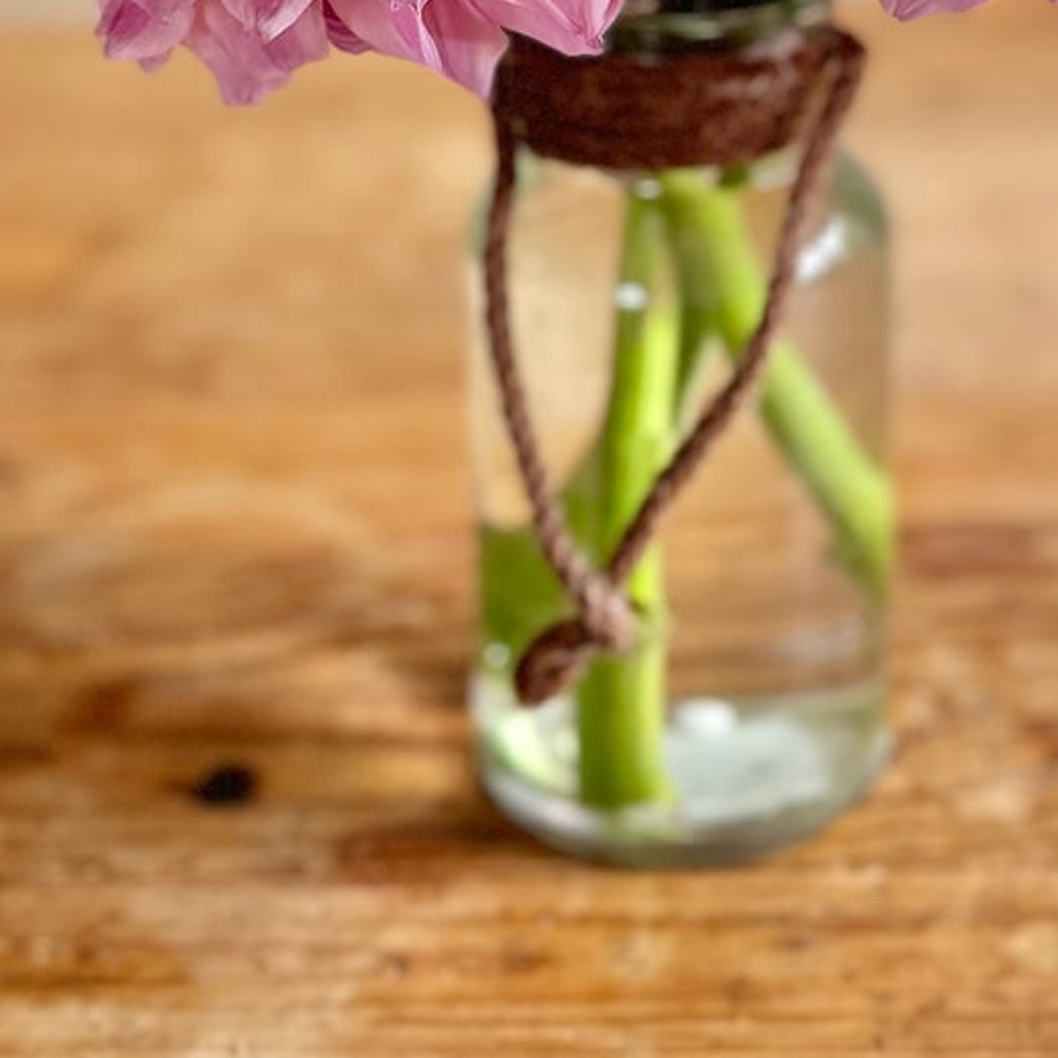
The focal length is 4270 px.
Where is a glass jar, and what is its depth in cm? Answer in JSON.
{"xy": [619, 414], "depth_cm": 68.0}
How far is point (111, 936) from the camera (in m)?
0.663
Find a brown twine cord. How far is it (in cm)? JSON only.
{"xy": [639, 146], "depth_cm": 65.3}
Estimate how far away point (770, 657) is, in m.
0.699
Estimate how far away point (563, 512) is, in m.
0.677
